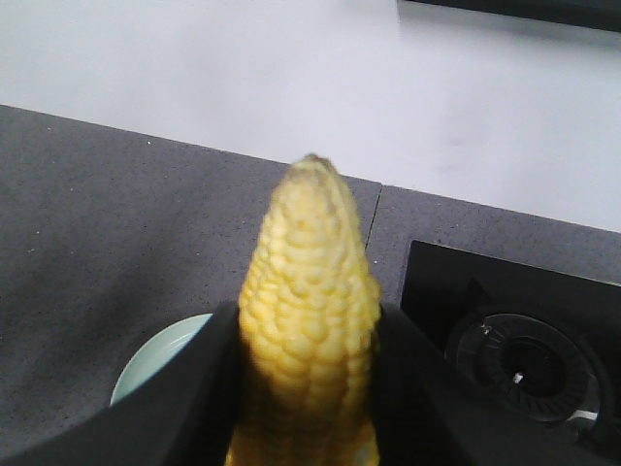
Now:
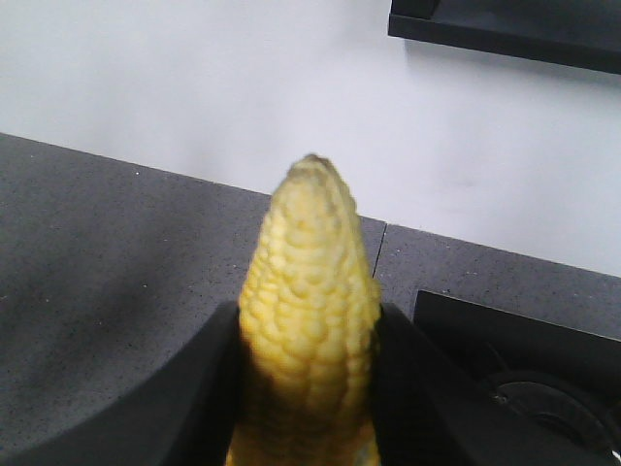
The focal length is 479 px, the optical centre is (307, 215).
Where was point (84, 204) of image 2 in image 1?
[101, 171]
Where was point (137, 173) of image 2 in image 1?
[148, 143]
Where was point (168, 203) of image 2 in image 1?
[178, 169]
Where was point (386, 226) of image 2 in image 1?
[382, 187]
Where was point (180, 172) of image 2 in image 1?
[189, 142]
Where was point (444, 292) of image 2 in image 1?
[436, 242]
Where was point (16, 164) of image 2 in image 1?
[33, 137]
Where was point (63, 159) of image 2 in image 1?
[78, 132]
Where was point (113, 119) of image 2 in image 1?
[125, 92]
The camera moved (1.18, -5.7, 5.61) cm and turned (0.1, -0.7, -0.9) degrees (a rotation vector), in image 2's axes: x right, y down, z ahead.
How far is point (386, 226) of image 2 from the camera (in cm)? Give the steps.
Match in image 1: (382, 187)
Lens distortion: small
With the camera's turn undone = (382, 187) rotated by (-0.1, 0.7, 0.9) degrees = (388, 189)
Shift in y = 189 - 226 = -37 px
Pixels from centre = 189 - 215 = -26 px
Depth = (focal length * move down - pixels from centre * move ahead) / shift = (479 * (-5.7) - (-26) * 5.61) / (-37) = (-2730.3 - (-145.86)) / (-37) = -2584.44 / (-37) = 69.8 cm
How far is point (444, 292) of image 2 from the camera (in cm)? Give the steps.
Match in image 1: (436, 242)
Lens distortion: small
With the camera's turn undone = (436, 242) rotated by (-0.1, 0.7, 0.9) degrees = (442, 245)
Shift in y = 245 - 292 = -47 px
Pixels from centre = 245 - 215 = 30 px
Depth = (focal length * move down - pixels from centre * move ahead) / shift = (479 * (-5.7) - 30 * 5.61) / (-47) = (-2730.3 - 168.3) / (-47) = -2898.6 / (-47) = 61.7 cm
